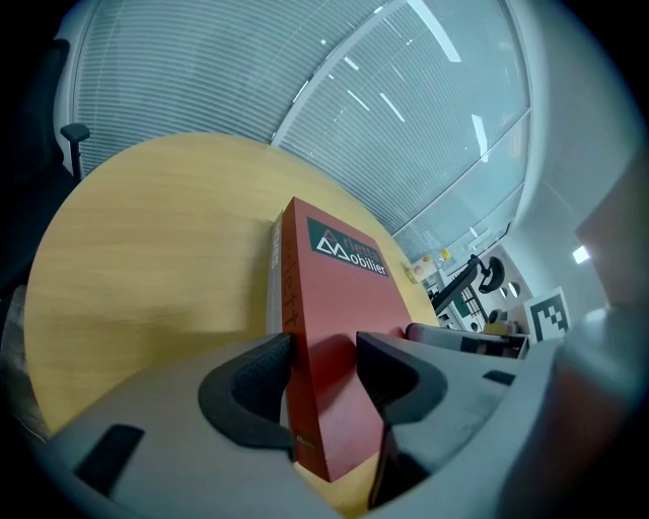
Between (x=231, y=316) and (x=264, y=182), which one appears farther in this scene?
(x=264, y=182)

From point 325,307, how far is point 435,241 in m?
1.88

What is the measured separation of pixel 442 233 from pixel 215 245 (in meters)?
1.88

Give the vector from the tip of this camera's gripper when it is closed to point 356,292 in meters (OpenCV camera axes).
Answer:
(0.020, -0.024, 0.021)

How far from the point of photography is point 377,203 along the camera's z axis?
92.7 cm

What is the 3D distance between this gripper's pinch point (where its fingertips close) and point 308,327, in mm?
25

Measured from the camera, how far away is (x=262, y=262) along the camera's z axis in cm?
18.6

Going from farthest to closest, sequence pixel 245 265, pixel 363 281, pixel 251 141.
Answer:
pixel 251 141
pixel 245 265
pixel 363 281

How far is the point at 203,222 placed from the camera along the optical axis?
0.528 feet

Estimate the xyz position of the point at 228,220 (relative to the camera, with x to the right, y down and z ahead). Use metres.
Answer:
(-0.133, -0.054, 0.189)

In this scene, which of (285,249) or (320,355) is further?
(285,249)

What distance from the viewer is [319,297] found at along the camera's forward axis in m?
0.11

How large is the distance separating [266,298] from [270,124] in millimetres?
669

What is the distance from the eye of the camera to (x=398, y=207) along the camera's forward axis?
990 mm

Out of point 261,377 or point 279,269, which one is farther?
point 279,269

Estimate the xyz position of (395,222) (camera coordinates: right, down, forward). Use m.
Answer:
(0.561, -0.290, 1.118)

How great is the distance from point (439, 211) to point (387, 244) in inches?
36.83

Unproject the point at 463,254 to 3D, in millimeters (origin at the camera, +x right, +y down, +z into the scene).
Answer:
(2370, -76, 2070)

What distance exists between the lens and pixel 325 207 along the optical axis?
42.7 cm

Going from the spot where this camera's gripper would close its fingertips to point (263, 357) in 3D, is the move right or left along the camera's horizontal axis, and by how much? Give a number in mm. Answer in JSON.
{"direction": "left", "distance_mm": 37}

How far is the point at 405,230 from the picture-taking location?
122.1 cm

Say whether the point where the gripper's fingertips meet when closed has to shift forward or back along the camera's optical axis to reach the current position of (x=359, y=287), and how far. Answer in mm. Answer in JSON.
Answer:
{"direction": "forward", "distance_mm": 26}

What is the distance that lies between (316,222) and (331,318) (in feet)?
0.30

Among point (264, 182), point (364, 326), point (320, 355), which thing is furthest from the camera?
point (264, 182)

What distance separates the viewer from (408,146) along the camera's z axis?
64.3 centimetres

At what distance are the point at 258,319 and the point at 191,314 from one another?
62 mm

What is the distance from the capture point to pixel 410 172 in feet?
2.55
